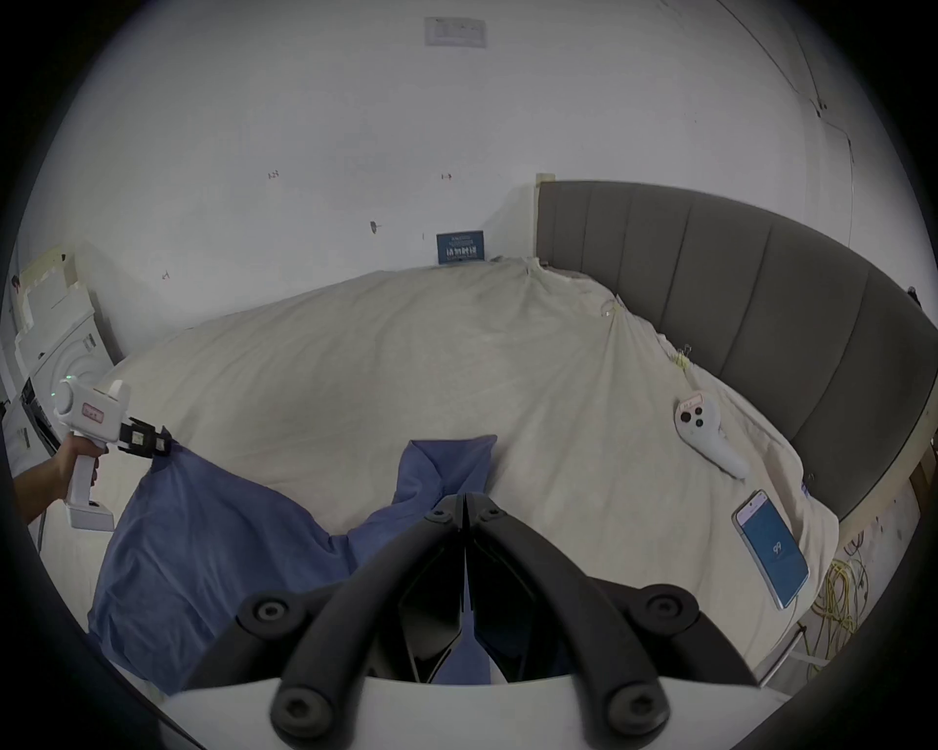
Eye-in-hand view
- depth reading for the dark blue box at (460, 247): 973 mm
